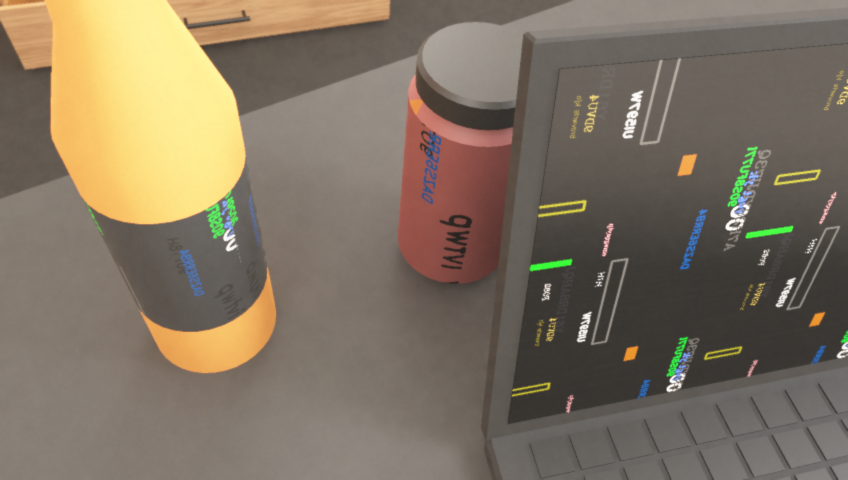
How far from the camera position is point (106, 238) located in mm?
242

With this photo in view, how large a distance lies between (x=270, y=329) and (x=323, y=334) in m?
0.03

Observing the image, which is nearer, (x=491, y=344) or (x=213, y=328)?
(x=491, y=344)

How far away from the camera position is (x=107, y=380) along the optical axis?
31.0cm

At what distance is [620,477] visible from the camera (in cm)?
28.7

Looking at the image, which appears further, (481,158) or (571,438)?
(571,438)

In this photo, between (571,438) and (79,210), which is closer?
(571,438)

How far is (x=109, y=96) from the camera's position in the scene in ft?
0.63

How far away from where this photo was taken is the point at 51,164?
1284 millimetres

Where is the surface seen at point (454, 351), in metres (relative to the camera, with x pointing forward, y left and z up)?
(0.333, -0.015, -0.057)

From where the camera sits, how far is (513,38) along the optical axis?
28.3 cm

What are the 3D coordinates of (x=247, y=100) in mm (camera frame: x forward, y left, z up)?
(1438, 387, 306)

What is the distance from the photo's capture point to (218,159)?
22.2 centimetres

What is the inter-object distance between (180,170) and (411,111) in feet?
0.35

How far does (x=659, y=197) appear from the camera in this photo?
23.0 centimetres

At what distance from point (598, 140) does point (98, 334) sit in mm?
257

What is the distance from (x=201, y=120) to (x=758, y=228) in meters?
0.21
